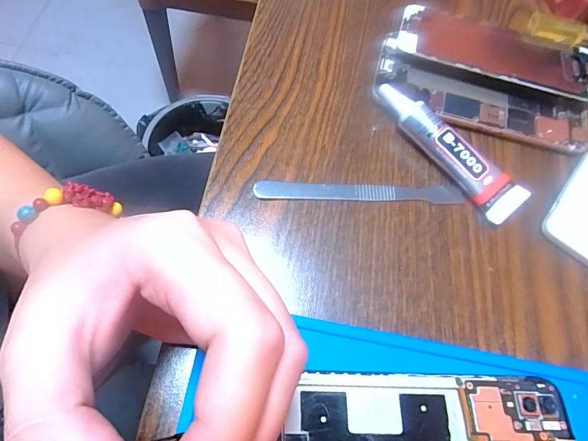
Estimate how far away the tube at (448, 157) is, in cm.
23.4
